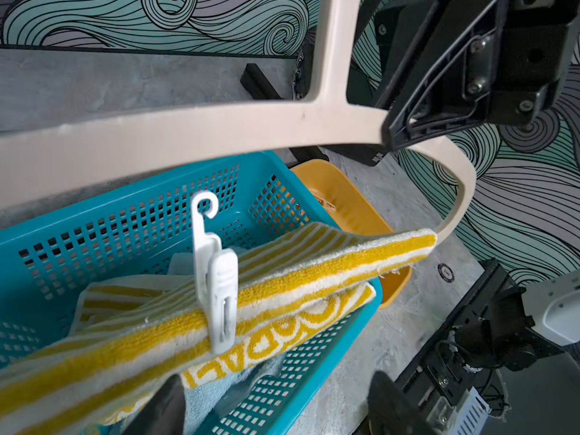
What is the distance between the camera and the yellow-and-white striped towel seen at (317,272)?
The depth is 16.0 centimetres.
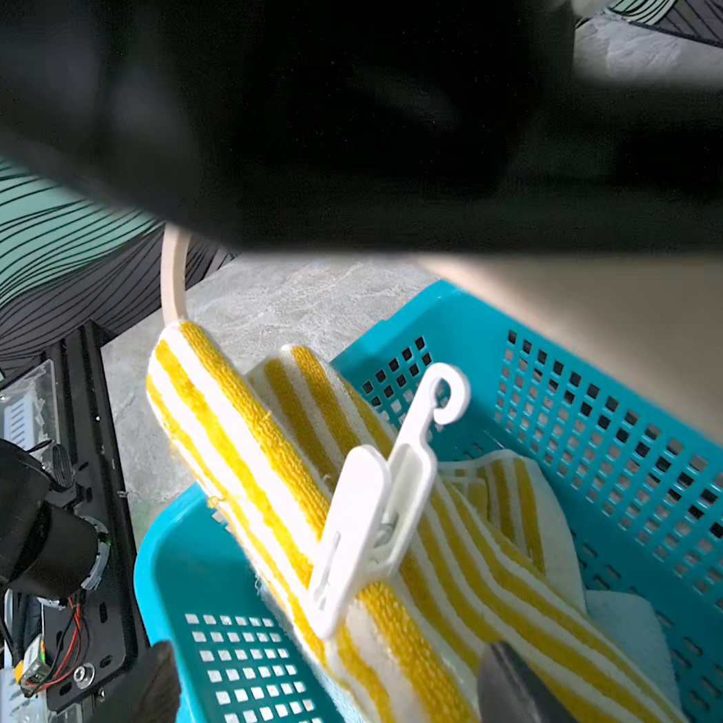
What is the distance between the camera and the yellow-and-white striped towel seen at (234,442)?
The depth is 15.3 centimetres.
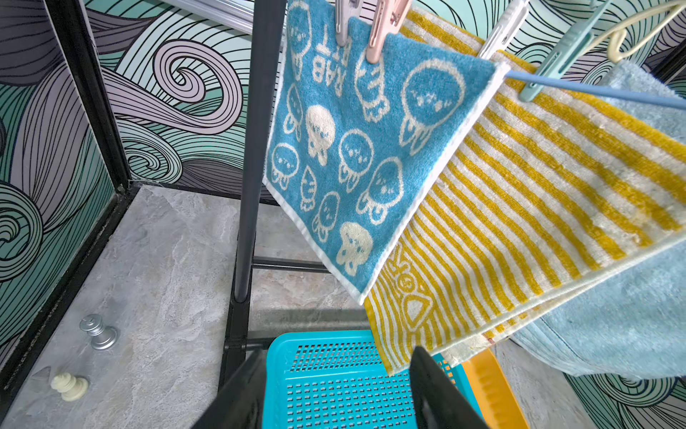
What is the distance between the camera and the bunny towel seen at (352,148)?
The depth is 25.6 centimetres.
